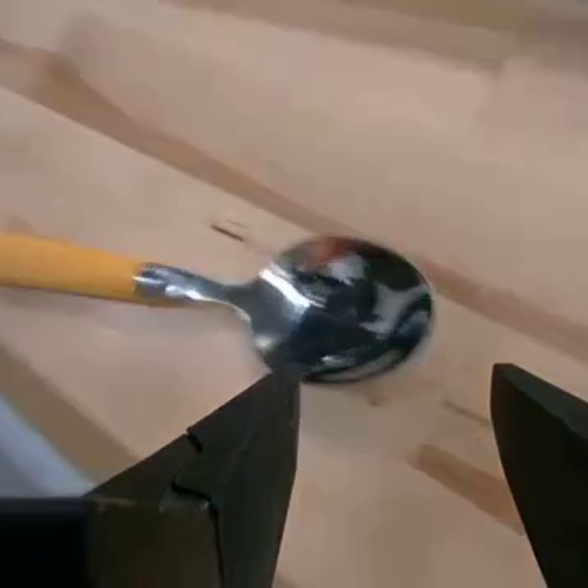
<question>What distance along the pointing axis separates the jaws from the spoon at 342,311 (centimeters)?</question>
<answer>3.9 cm</answer>
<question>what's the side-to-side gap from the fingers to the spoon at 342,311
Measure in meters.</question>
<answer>Left: 0.013 m</answer>
